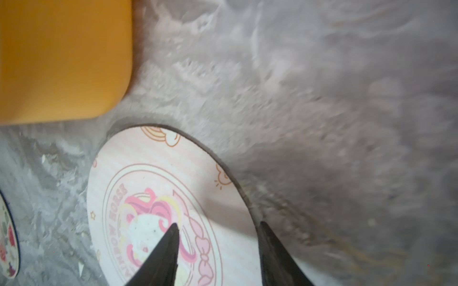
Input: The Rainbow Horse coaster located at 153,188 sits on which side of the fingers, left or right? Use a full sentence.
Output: To bring the tool in line with the Rainbow Horse coaster located at 153,188, nudge it left.
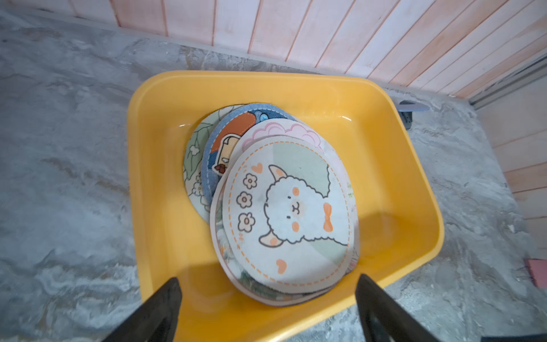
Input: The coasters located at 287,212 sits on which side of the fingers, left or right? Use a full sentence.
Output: To bring the tool in line with the coasters located at 287,212, nudge it right.
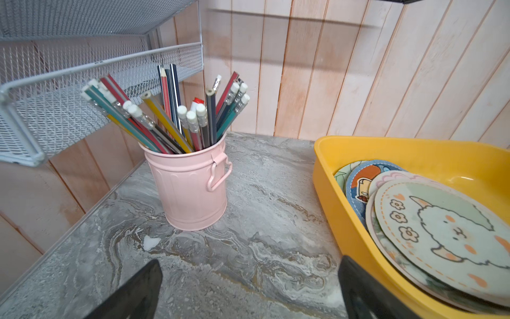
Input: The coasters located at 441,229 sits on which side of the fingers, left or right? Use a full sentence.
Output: To bring the tool in line with the coasters located at 441,229, nudge it right.
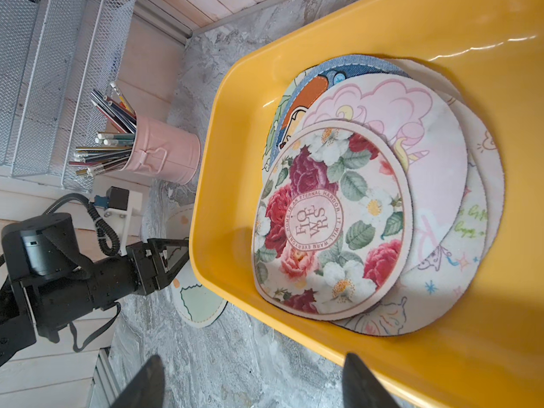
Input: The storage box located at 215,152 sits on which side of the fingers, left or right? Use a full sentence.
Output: To bring the tool in line with the storage box located at 215,152, nudge it left.
